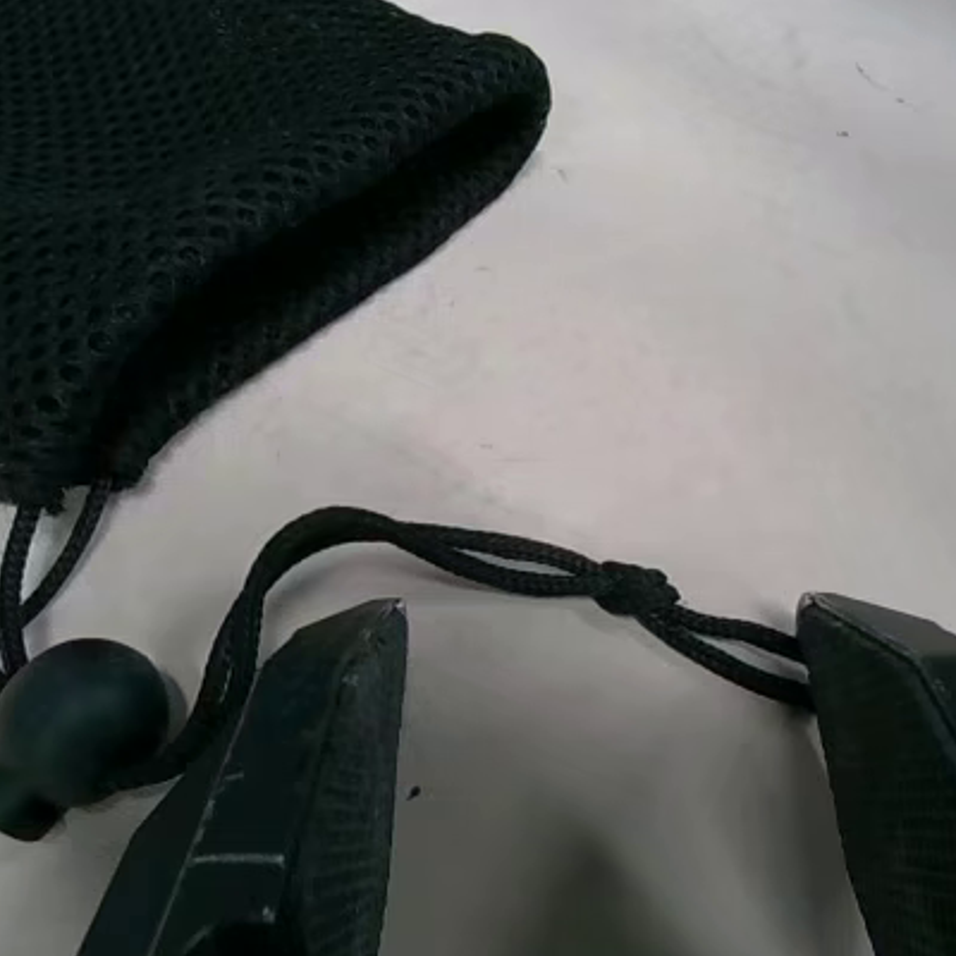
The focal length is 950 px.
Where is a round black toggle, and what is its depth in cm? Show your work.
Location: (60, 732)
Opposite edges: (10, 684), (116, 790)
Size in pixels = √((116 − 10)² + (790 − 684)²) = 150 px
Real size ≈ 1.4 cm
Distance = focal length × real size ÷ size in pixels = 950 × 1.4 ÷ 150 = 8.9 cm
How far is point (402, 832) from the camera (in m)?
0.096
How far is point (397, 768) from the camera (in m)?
0.099
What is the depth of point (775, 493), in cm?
11.8
